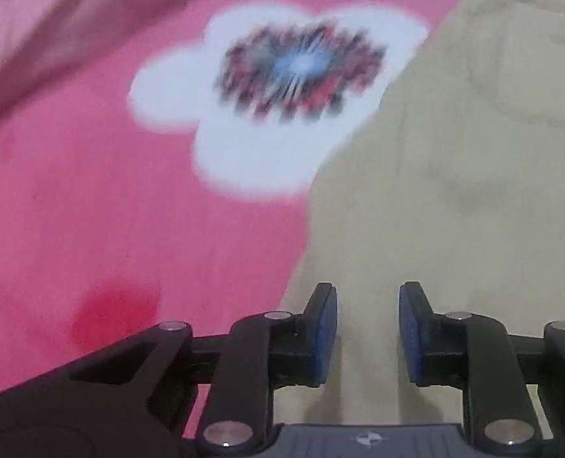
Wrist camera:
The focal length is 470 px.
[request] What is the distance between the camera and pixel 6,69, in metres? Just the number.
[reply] 0.334
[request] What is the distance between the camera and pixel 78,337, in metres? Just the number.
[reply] 0.210
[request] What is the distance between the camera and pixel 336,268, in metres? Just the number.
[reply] 0.192
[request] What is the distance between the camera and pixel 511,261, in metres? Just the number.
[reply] 0.184
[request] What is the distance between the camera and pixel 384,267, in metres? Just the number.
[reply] 0.190
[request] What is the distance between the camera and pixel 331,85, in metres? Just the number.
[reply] 0.307
